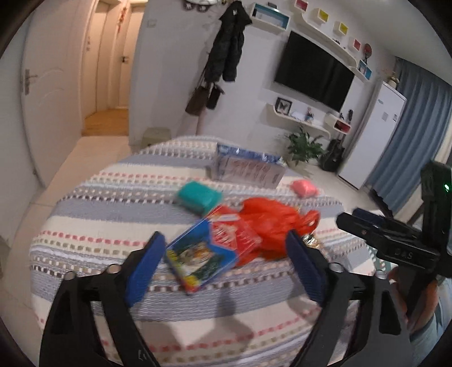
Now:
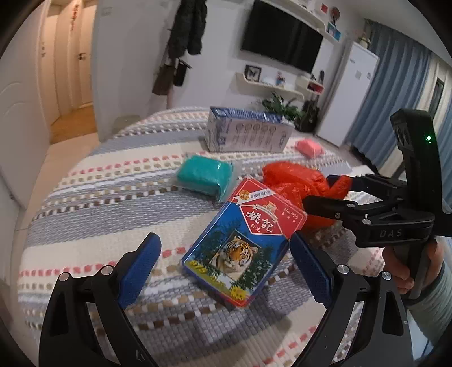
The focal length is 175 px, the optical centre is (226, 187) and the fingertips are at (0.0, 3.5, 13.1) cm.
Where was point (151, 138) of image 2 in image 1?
[168, 160]
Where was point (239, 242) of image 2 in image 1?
[203, 246]
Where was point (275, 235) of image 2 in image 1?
[230, 248]
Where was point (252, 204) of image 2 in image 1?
[220, 223]
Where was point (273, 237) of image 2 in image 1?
[227, 249]
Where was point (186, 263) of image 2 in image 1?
[166, 252]
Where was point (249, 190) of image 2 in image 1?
[220, 213]
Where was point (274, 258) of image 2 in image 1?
[224, 264]
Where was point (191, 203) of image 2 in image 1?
[183, 216]
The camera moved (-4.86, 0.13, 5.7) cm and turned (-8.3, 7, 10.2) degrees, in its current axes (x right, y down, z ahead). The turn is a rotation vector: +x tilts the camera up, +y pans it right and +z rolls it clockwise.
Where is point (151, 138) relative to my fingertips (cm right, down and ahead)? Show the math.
Match in image 1: (168, 160)
Lens distortion: too large to triangulate
Depth by eye ≈ 25.4 cm
Right of the camera ≈ -12.0 cm
Down from the camera ≈ -7.9 cm
From the fingertips = (right, down, depth) - fingertips = (-12.0, -7.9, 25.4) - (0.0, 3.5, 13.1) = (-12.0, -11.4, 12.3) cm
Is that point where the fingertips would close? no
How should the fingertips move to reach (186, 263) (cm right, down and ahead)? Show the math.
Match in image 1: (166, 252)
Lens distortion: too large to triangulate
Depth by eye ≈ 11.7 cm
Right of the camera ≈ -2.9 cm
Down from the camera ≈ 5.6 cm
From the fingertips = (right, down, depth) - fingertips = (-2.9, 5.6, 11.7) - (0.0, 3.5, 13.1) = (-2.9, 2.1, -1.4) cm
Is that point where the fingertips would close? maybe
